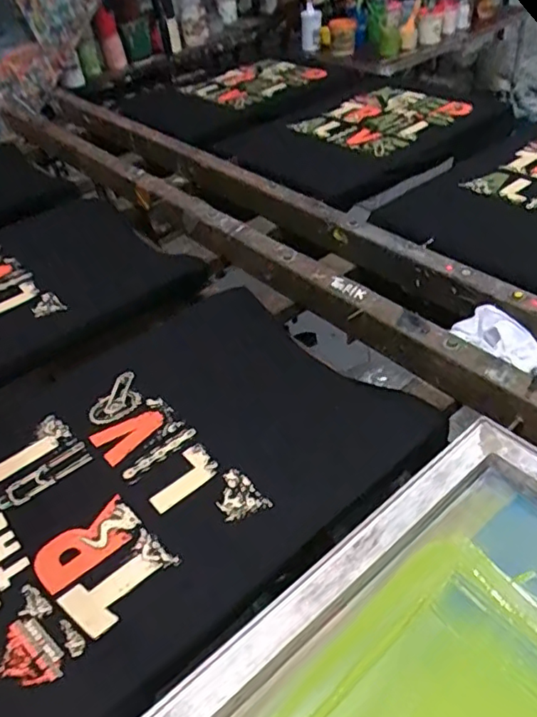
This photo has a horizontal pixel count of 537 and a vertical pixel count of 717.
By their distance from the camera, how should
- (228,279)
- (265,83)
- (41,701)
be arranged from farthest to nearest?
1. (265,83)
2. (228,279)
3. (41,701)

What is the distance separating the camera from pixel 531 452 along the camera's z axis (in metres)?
0.580

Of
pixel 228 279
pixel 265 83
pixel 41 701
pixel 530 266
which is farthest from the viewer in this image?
pixel 265 83

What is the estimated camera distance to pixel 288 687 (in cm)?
46.2

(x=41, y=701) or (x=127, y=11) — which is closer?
(x=41, y=701)

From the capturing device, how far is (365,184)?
1.164 meters

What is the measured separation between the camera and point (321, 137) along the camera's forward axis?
1.286 meters

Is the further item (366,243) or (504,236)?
(504,236)

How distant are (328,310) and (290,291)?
65mm

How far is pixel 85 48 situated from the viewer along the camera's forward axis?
218.8 centimetres

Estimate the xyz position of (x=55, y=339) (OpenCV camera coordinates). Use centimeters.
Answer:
(-31.8, -2.8, 84.8)

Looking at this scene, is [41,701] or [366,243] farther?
[366,243]

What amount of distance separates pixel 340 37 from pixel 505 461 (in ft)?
8.164

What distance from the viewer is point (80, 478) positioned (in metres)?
0.637

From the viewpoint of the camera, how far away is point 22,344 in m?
0.847

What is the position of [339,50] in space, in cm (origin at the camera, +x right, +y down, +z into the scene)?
(32.3, -139.9, 259.2)

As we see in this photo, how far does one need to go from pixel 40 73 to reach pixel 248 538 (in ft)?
6.952

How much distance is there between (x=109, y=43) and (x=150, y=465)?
2.261 m

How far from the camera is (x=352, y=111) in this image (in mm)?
1363

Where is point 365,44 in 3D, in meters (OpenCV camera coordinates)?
(0.432, -1.395, 2.531)

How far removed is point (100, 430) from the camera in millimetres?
687

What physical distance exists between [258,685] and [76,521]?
0.249m

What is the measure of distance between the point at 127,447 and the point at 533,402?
455 millimetres
